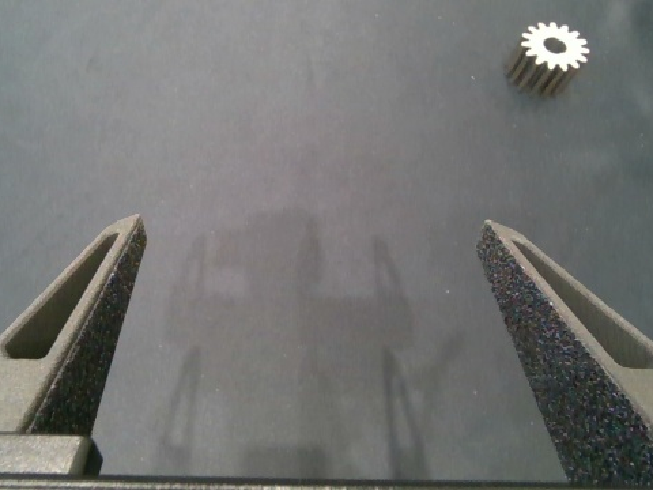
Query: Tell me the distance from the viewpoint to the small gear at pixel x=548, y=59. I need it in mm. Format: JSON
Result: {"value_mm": 283}
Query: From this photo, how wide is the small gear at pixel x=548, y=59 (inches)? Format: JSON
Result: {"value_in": 1.5}
